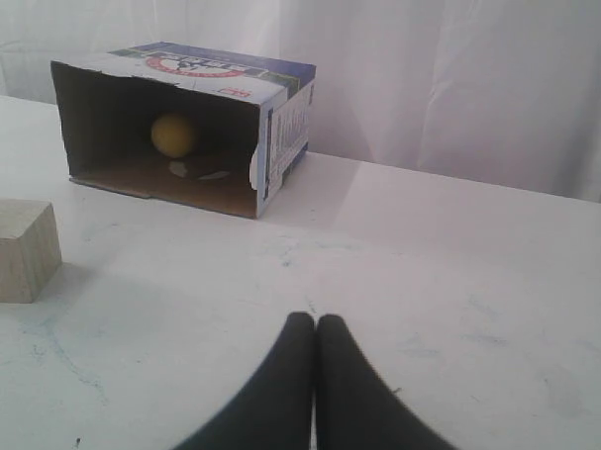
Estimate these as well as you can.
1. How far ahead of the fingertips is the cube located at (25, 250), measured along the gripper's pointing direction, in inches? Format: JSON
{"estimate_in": 9.7}
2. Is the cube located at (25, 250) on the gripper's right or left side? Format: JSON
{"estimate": "left"}
